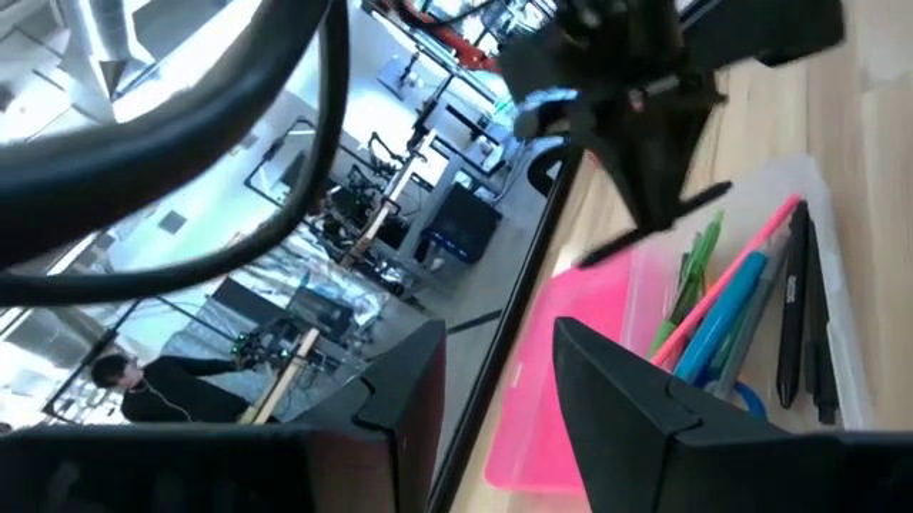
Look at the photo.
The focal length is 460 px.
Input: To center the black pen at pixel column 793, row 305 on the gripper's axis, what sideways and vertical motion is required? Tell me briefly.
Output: Move 18.1cm right and 5.8cm down.
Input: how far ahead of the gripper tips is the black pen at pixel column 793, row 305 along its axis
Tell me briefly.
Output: Still 14.3cm.
